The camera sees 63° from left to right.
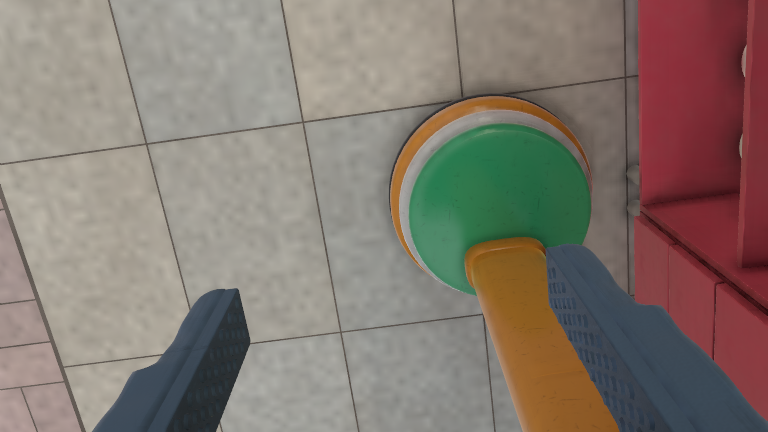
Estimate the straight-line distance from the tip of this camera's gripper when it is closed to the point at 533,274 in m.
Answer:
0.929

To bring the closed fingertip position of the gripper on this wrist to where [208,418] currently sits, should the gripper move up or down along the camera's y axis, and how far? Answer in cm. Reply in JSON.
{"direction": "down", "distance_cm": 2.1}

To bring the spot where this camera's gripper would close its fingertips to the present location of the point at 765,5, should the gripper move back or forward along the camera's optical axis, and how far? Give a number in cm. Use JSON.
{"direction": "forward", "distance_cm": 65.3}

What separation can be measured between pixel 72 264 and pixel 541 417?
1.157 m

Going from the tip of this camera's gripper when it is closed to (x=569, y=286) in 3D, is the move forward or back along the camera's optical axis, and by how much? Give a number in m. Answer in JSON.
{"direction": "back", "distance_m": 0.025}

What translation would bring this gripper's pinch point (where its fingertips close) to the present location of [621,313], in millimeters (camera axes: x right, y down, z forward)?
(44, -2, -44)

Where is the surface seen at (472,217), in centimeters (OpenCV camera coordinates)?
(16.9, 0.3, 119.6)

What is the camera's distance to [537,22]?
1.274 metres

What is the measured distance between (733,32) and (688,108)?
0.152 metres

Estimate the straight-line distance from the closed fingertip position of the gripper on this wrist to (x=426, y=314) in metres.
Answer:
1.336

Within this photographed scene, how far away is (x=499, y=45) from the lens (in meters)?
1.288

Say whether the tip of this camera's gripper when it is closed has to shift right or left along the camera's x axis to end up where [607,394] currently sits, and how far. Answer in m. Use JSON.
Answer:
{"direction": "right", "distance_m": 0.041}

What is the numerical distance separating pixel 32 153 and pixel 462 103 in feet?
3.046

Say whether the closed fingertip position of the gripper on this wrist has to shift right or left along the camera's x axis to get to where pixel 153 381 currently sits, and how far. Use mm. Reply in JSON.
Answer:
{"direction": "left", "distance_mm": 49}

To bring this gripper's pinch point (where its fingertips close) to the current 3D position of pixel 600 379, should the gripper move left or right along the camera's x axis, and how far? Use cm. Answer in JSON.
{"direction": "right", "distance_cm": 4.1}

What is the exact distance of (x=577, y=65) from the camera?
1.302 meters

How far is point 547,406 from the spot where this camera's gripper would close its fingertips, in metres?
0.623

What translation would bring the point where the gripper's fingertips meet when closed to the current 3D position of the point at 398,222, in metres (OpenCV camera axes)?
(0.027, -0.008, 1.128)

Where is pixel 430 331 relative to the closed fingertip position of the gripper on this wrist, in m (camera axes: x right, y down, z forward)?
(0.109, 0.255, 1.330)

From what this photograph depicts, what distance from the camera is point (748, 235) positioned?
923 mm
